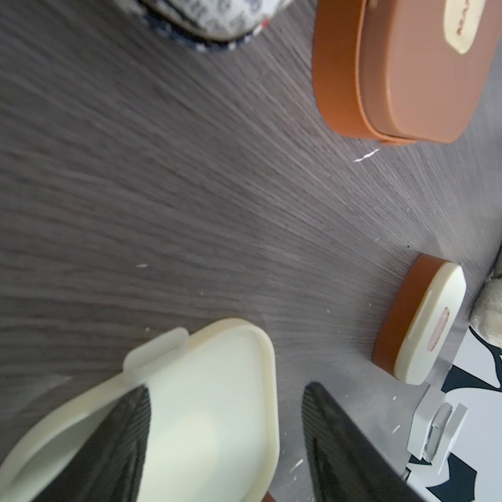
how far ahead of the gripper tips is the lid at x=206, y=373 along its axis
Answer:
1.7 cm
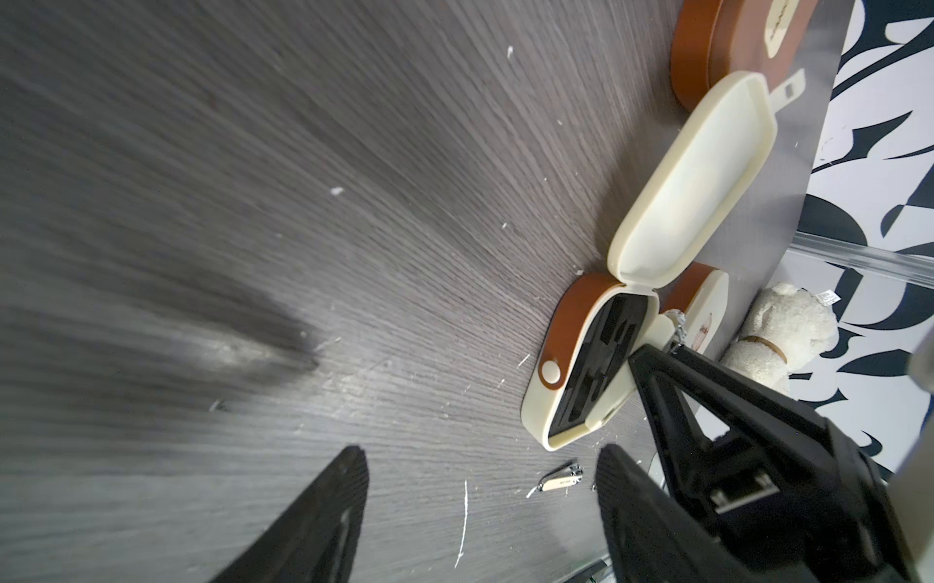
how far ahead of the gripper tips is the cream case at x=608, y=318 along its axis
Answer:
9.7 cm
